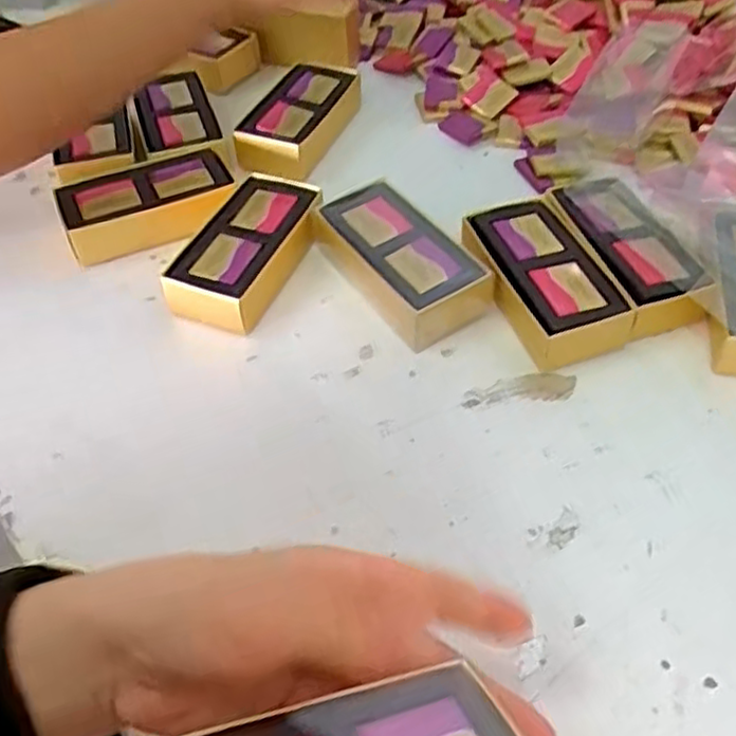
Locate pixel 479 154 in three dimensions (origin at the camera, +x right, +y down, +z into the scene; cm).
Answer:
(8.6, -16.4, 56.8)

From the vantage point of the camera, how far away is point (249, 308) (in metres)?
0.44

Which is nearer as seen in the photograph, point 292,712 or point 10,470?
point 292,712

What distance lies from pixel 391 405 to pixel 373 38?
16.65 inches

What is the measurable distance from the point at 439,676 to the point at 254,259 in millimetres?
274

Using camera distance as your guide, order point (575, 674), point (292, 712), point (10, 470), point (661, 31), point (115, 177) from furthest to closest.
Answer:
point (661, 31), point (115, 177), point (10, 470), point (575, 674), point (292, 712)

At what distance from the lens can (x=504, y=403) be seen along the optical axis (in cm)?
41.0

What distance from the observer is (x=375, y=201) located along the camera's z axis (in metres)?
0.48

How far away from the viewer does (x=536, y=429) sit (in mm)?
397

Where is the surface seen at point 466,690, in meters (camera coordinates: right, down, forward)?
(0.032, 0.106, 0.242)

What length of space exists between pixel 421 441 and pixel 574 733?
155 millimetres

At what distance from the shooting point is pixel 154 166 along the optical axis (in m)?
0.51

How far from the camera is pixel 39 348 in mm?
440

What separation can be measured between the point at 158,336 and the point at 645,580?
295mm

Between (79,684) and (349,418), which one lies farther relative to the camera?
(349,418)

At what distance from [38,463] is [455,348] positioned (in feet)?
0.78

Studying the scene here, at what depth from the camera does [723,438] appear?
0.39 metres

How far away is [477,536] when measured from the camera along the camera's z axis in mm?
357

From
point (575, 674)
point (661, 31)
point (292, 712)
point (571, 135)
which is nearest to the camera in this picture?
point (292, 712)

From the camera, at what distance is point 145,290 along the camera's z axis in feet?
1.53

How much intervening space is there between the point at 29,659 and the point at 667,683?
24.8 cm

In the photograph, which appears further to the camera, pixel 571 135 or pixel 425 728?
pixel 571 135

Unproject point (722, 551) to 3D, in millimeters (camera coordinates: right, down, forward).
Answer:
(167, 86, 348)
